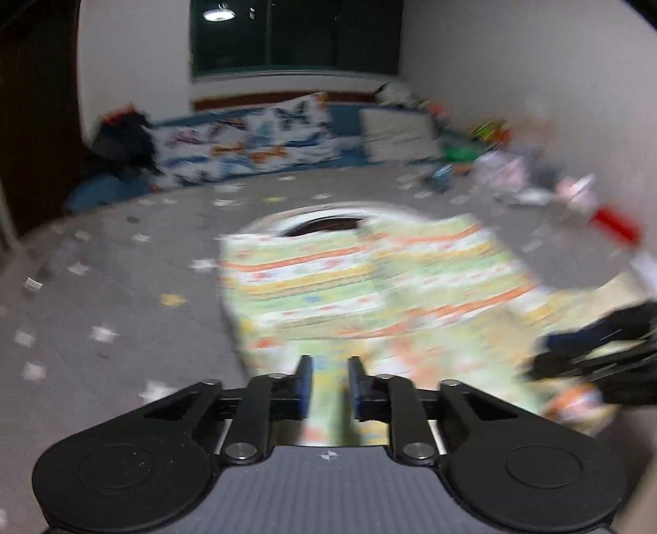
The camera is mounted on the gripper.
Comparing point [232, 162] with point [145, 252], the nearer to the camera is point [145, 252].
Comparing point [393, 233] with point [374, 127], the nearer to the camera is point [393, 233].
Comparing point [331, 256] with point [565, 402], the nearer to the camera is point [565, 402].
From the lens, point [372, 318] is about 0.250 meters away.
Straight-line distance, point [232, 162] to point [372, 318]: 1.636 meters.
